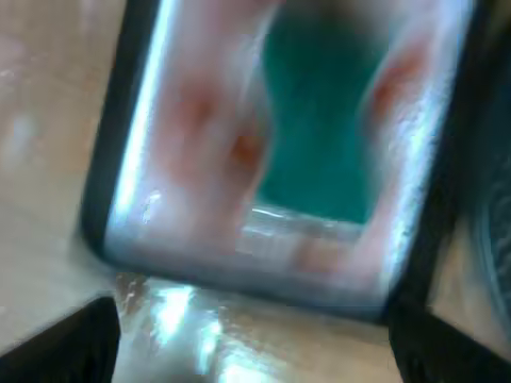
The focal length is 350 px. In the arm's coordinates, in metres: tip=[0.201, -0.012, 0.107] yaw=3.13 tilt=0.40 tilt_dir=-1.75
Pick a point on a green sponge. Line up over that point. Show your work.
Green sponge: at (322, 117)
Going straight down, the gripper lands at: (240, 237)
Error right in the picture ≈ 0.048 m
Error up in the picture ≈ 0.072 m
Picture right, in the arm's axes = (cos(yaw), sin(yaw)) = (cos(3.13), sin(3.13)) = (-1.000, 0.012)
Picture up, in the arm's axes = (-sin(yaw), cos(yaw)) = (-0.012, -1.000)
Move = error right × picture right + error up × picture up = 0.048 × (-1.000, 0.012) + 0.072 × (-0.012, -1.000) = (-0.049, -0.071) m
Goal = tip + move = (0.201, -0.012) + (-0.049, -0.071) = (0.152, -0.083) m
Distance to move = √((-0.049)² + (-0.071)²) = 0.086 m
Lined up to begin with (within 0.02 m)? 0.086 ≥ 0.02, so no
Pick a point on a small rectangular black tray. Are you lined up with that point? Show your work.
Small rectangular black tray: at (119, 138)
Going straight down, the gripper lands at: (240, 237)
Error right in the picture ≈ -0.067 m
Error up in the picture ≈ 0.057 m
Picture right, in the arm's axes = (cos(yaw), sin(yaw)) = (cos(3.13), sin(3.13)) = (-1.000, 0.012)
Picture up, in the arm's axes = (-sin(yaw), cos(yaw)) = (-0.012, -1.000)
Move = error right × picture right + error up × picture up = -0.067 × (-1.000, 0.012) + 0.057 × (-0.012, -1.000) = (0.066, -0.058) m
Goal = tip + move = (0.201, -0.012) + (0.066, -0.058) = (0.267, -0.070) m
Distance to move = √(0.066² + (-0.058)²) = 0.088 m
Lined up (within 0.02 m)? 0.088 ≥ 0.02, so no
